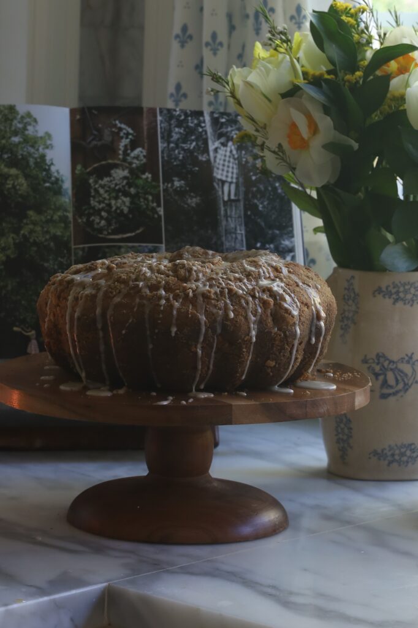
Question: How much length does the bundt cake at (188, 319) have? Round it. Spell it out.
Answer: twenty-four centimetres

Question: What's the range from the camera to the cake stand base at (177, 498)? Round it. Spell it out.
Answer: one hundred ten centimetres

